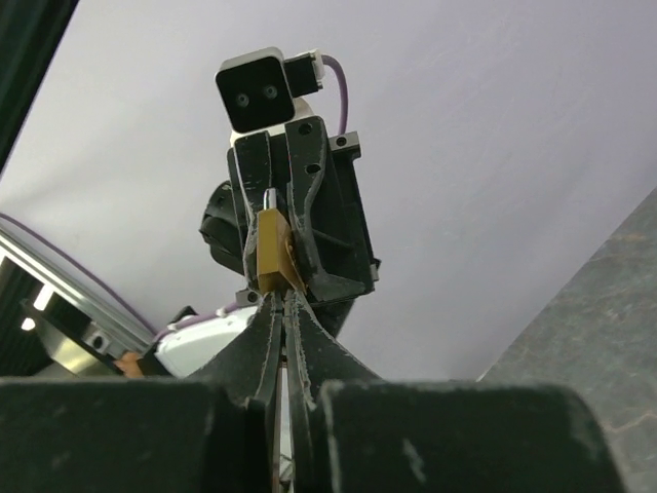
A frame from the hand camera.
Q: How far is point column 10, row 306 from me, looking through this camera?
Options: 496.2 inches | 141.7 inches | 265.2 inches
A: 141.7 inches
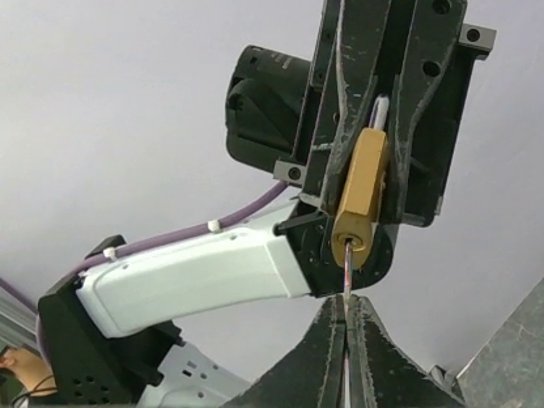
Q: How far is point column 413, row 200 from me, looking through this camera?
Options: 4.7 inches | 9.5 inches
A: 9.5 inches
